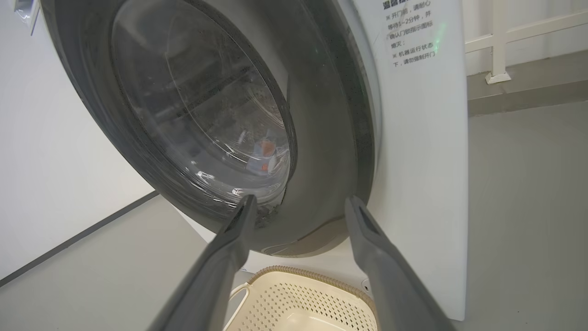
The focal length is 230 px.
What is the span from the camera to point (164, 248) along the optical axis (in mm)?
904

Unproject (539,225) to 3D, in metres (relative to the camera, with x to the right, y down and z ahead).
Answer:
(0.488, 0.121, 0.420)

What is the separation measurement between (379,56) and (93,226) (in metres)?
1.812

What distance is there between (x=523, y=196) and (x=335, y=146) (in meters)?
0.599

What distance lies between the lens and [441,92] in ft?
0.490

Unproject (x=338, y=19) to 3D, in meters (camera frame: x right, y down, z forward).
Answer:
(0.026, -0.083, 0.127)

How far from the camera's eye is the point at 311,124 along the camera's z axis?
0.496 feet

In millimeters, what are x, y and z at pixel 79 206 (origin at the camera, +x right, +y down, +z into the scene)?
(-1251, 242, 1265)

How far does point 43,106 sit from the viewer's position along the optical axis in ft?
3.421

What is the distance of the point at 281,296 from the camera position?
431mm

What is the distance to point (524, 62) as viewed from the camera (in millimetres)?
741

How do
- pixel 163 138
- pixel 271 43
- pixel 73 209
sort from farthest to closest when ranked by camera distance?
pixel 73 209
pixel 163 138
pixel 271 43

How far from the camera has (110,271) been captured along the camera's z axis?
914 millimetres

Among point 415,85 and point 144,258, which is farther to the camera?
point 144,258

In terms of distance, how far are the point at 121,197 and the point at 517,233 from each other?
180.1cm

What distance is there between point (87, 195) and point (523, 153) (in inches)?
77.83

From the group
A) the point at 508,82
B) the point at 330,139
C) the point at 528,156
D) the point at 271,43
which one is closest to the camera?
the point at 271,43

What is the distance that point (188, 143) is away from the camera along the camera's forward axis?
38.9 centimetres

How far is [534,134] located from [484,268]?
1.669 ft

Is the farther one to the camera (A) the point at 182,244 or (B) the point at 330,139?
(A) the point at 182,244

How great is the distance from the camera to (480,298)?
0.366 meters

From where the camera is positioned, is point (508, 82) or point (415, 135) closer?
point (415, 135)

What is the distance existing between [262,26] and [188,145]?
0.314 metres
